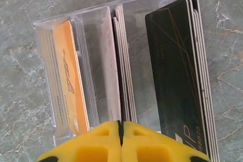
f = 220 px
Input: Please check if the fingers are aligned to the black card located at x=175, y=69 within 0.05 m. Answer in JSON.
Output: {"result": true}
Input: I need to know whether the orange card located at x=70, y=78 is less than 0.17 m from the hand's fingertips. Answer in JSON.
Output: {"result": true}
